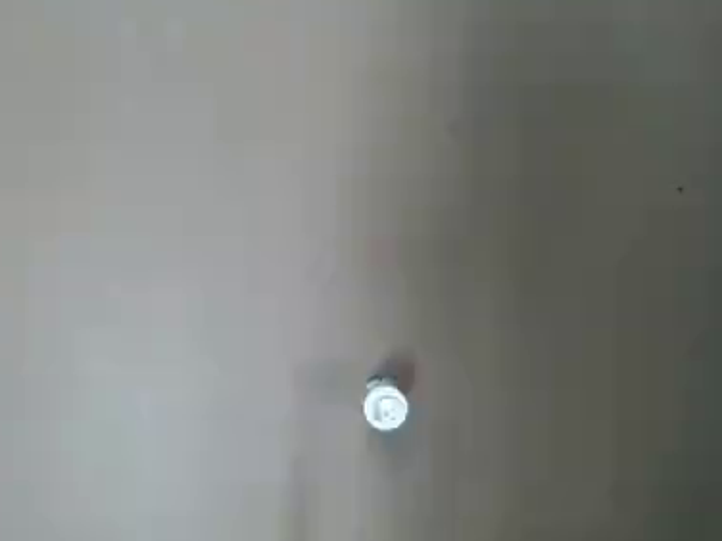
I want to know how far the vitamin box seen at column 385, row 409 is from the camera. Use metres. The camera is 0.563 m from the vitamin box seen at column 385, row 409.
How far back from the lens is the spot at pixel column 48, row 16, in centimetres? About 57.9 cm from the camera.
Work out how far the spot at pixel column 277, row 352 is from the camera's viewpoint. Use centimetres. Approximately 60.6 cm.
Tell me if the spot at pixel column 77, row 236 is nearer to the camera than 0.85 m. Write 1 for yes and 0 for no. 1
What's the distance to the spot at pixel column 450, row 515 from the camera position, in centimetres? Maybe 62.5 cm.
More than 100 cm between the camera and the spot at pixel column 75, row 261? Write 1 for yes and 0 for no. 0
